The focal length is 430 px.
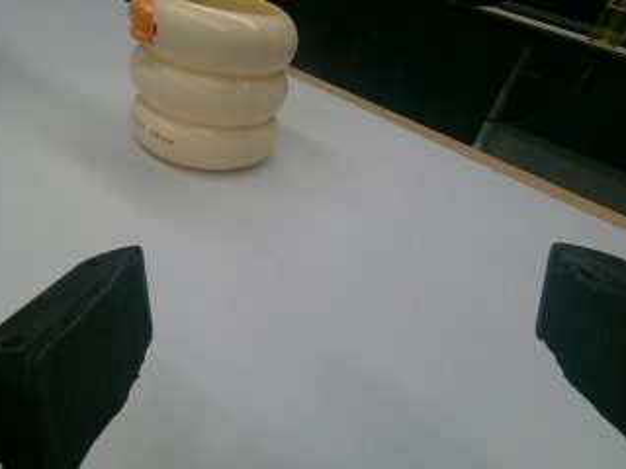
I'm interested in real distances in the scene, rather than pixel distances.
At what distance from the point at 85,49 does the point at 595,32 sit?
3.963 ft

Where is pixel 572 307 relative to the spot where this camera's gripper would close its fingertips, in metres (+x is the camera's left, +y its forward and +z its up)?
(-0.039, -0.036, -0.007)

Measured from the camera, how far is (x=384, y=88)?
1.67 metres

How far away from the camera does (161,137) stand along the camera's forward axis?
26.5 centimetres

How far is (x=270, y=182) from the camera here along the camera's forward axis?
29.5cm

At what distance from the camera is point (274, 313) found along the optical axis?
0.650 feet

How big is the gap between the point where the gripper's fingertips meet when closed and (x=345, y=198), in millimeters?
194

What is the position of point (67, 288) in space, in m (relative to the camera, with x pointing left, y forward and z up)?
(0.042, 0.071, -0.009)

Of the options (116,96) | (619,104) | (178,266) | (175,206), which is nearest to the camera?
(178,266)

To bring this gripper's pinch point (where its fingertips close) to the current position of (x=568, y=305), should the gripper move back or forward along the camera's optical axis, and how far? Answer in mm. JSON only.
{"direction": "back", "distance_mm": 35}

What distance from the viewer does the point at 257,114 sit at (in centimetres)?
27.1

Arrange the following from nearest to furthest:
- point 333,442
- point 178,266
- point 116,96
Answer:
1. point 333,442
2. point 178,266
3. point 116,96

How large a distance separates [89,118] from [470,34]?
1512 mm

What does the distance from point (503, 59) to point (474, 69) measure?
9.9 centimetres

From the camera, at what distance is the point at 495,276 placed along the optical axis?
26.8 cm

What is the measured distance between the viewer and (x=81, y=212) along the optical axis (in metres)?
0.22

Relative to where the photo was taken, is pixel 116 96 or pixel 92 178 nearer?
pixel 92 178

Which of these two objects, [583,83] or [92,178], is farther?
[583,83]

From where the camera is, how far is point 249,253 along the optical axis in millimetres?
229

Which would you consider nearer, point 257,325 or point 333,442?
point 333,442

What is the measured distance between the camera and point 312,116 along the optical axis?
1.367 feet

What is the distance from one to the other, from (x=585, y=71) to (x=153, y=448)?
1745mm

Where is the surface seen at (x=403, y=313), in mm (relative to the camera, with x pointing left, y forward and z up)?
(-47, 220, -41)

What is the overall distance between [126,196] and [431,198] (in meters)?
0.22

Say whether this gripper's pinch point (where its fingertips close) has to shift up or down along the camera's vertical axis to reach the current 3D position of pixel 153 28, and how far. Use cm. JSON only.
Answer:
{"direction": "up", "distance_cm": 12.0}

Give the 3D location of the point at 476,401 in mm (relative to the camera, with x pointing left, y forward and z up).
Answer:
(-71, 185, -73)

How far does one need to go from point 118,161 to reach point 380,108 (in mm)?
374
